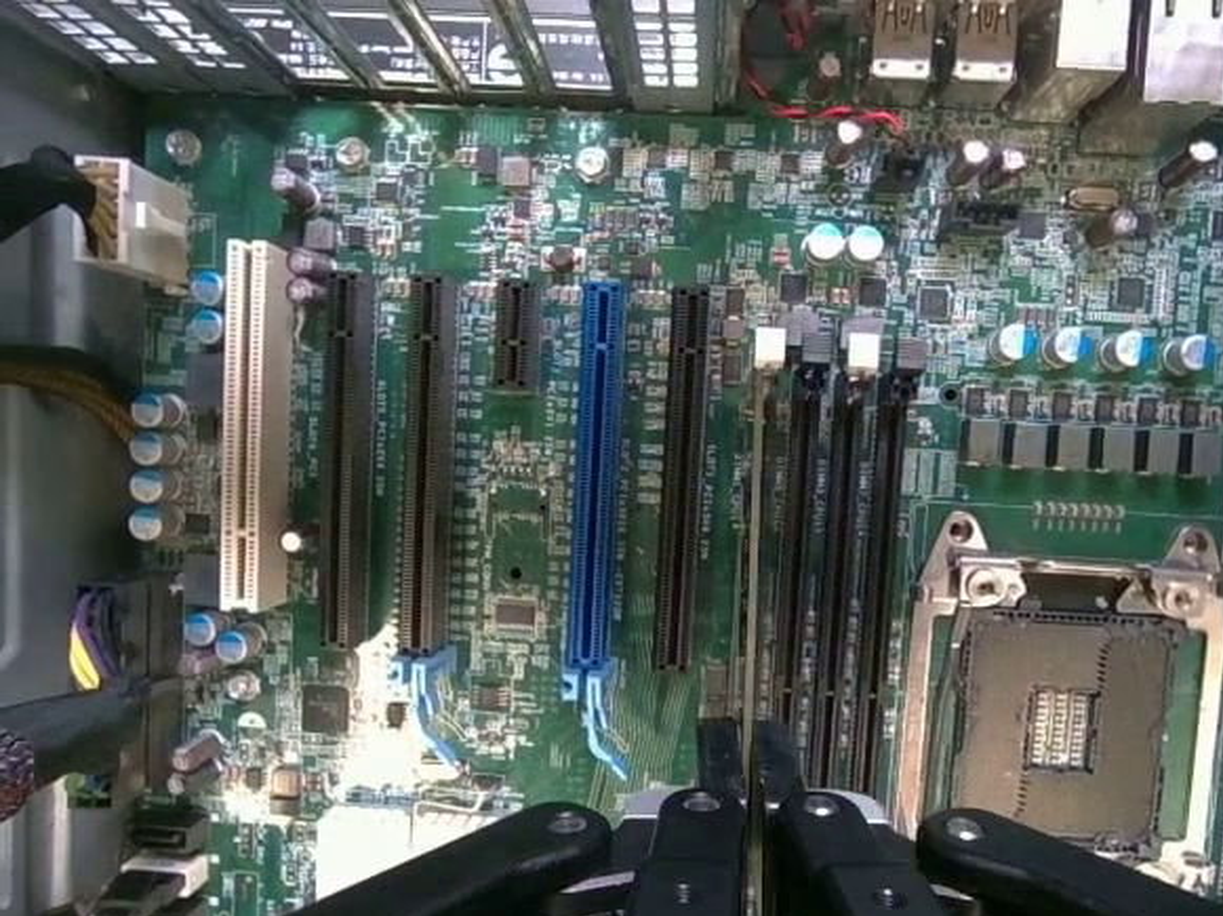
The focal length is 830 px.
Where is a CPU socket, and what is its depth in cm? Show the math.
Position in the image: (1064, 706)
Opposite edges: (903, 679), (1222, 708)
Span in the image = √((1222 − 903)² + (708 − 679)²) = 320 px
True span ≈ 7.8 cm
Depth = focal length × true span / span in the image = 830 × 7.8 / 320 = 20.2 cm
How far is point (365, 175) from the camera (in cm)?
19.7
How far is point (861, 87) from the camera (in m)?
0.185
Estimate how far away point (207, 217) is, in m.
0.199
